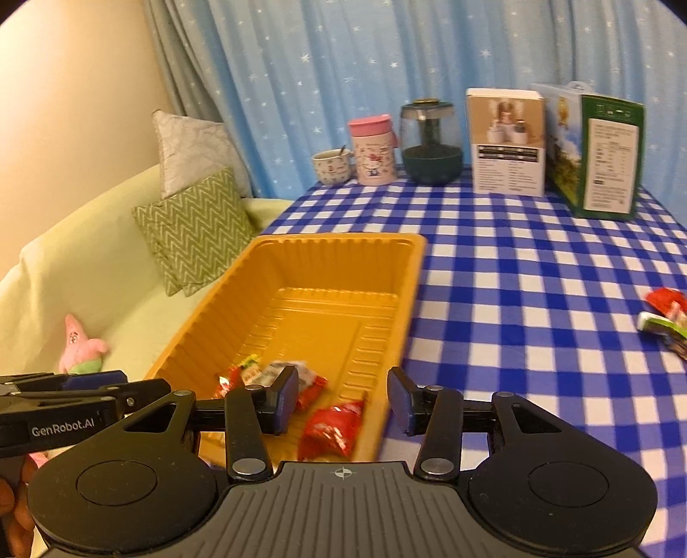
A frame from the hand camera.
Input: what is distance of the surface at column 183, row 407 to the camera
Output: Around 0.077 metres.
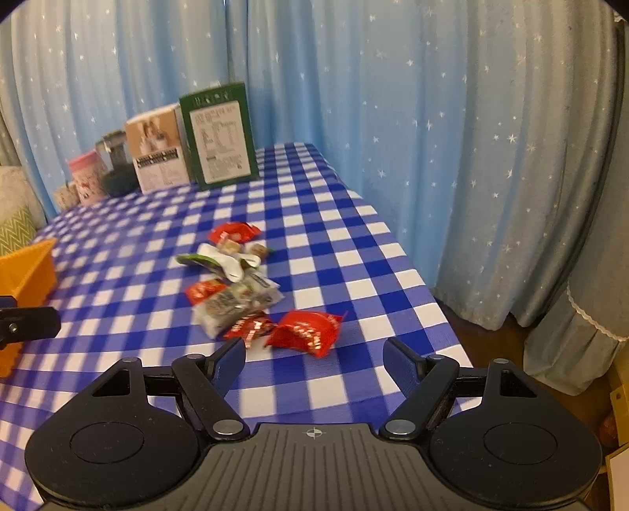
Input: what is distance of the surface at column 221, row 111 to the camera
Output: Around 0.461 metres.
